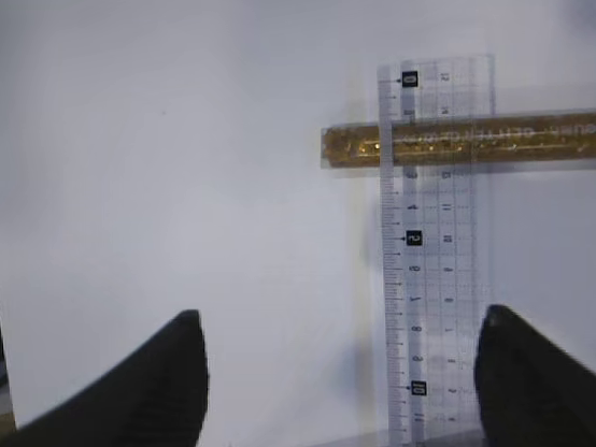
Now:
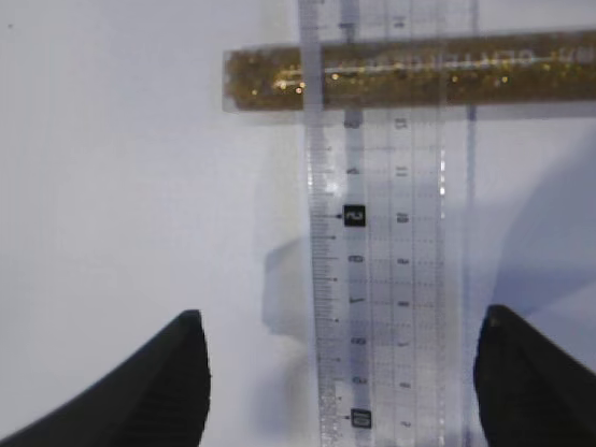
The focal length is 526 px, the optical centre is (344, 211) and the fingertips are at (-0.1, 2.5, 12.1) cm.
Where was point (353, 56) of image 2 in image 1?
[413, 131]
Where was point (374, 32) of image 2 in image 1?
[428, 116]
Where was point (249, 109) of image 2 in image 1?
[339, 166]
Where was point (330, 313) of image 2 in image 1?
[396, 308]
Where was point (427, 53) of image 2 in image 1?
[463, 129]
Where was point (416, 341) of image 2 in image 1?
[459, 326]
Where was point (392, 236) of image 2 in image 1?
[440, 252]
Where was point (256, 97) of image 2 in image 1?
[346, 158]
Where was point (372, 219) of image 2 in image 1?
[426, 240]
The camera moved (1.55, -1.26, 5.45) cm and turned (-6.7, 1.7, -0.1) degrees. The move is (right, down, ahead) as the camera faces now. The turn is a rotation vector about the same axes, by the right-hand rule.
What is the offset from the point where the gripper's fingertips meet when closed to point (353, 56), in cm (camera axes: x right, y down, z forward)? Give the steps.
Match in image 1: (413, 131)
Lens distortion: small
Without the rotation = (413, 131) rotated by (6.7, -1.7, 0.1) degrees = (399, 67)
Shift in x = 399 − 353 = 46 px
Pixels from centre = 399 − 344 = 55 px
Depth = (focal length × move right − pixels from centre × move ahead) / shift = (526 × 1.55 − 55 × 5.45) / 46 = (815.3 − 299.75) / 46 = 515.55 / 46 = 11.2 cm
Right of the camera = (x − centre x) × depth / focal length = (353 − 344) × 11.2 / 526 = 0.2 cm
Down from the camera = (y − centre y) × depth / focal length = (56 − 211) × 11.2 / 526 = -3.3 cm
Offset = (right, down, depth) − fingertips = (0.2, -3.3, 11.2) − (-0.1, 2.5, 12.1) = (0.3, -5.8, -0.9) cm
Is that point where the fingertips would close? no
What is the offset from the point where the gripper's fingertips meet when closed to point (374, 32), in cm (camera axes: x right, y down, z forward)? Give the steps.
Match in image 1: (428, 116)
Lens distortion: small
Without the rotation = (428, 116) rotated by (6.7, -1.7, 0.1) degrees = (414, 52)
Shift in x = 414 − 374 = 40 px
Pixels from centre = 414 − 344 = 70 px
Depth = (focal length × move right − pixels from centre × move ahead) / shift = (526 × 1.55 − 70 × 5.45) / 40 = (815.3 − 381.5) / 40 = 433.8 / 40 = 10.8 cm
Right of the camera = (x − centre x) × depth / focal length = (374 − 344) × 10.8 / 526 = 0.6 cm
Down from the camera = (y − centre y) × depth / focal length = (32 − 211) × 10.8 / 526 = -3.7 cm
Offset = (right, down, depth) − fingertips = (0.6, -3.7, 10.8) − (-0.1, 2.5, 12.1) = (0.7, -6.2, -1.3) cm
Is that point where the fingertips would close? no
